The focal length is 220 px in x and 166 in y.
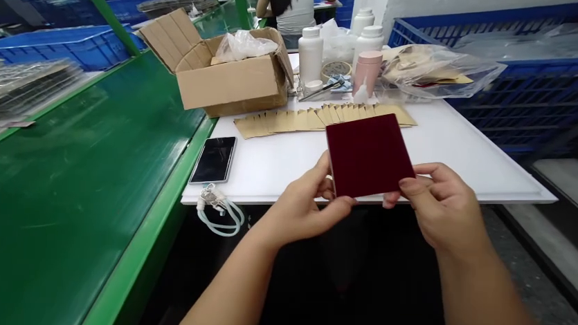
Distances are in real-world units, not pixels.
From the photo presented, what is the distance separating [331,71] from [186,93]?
468 millimetres

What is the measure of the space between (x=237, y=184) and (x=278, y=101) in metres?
0.306

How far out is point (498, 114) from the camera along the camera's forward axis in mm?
724

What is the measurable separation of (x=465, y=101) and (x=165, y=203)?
86.9cm

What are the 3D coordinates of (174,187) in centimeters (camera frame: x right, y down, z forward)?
(-22.2, 6.4, 41.7)

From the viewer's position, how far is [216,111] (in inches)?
22.62

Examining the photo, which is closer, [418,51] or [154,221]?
[154,221]

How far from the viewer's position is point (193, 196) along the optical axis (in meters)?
0.402

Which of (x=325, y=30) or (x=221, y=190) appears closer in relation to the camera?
(x=221, y=190)

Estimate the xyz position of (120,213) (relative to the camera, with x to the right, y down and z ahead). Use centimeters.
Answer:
(-31.1, 12.4, 39.4)

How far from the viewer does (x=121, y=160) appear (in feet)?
1.663

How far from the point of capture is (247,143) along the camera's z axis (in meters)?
0.489

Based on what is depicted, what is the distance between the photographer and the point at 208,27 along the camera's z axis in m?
2.064

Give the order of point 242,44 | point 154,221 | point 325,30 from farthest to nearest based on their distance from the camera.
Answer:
point 325,30, point 242,44, point 154,221

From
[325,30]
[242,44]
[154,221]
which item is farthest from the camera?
[325,30]

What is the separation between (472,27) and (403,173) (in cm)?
119.5

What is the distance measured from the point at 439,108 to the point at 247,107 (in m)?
0.468

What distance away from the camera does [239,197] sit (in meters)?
0.396

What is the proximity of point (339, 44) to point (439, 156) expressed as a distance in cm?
53.1

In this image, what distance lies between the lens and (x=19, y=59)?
0.915 metres

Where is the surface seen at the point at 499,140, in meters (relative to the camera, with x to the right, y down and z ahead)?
(0.766, -0.111, 0.867)

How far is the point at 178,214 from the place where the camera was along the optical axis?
1.326 feet
